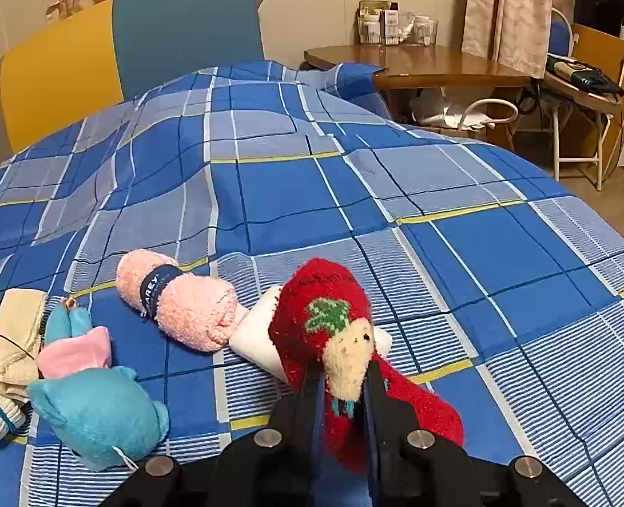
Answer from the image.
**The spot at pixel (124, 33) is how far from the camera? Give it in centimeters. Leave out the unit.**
67.5

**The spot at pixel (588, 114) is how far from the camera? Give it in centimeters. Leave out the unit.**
121.6

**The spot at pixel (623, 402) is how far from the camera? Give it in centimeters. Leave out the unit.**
15.9

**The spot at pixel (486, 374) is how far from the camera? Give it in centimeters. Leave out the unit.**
20.3

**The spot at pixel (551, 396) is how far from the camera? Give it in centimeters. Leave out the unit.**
18.0

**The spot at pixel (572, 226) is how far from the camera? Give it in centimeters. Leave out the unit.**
31.2

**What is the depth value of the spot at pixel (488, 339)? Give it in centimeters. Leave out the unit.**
22.3

